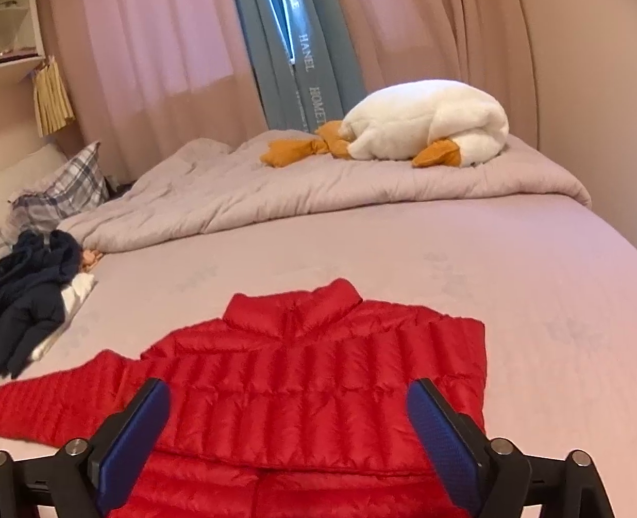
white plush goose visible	Yes.
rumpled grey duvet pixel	(344, 187)
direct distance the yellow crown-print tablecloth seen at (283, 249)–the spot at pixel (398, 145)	Not in frame.
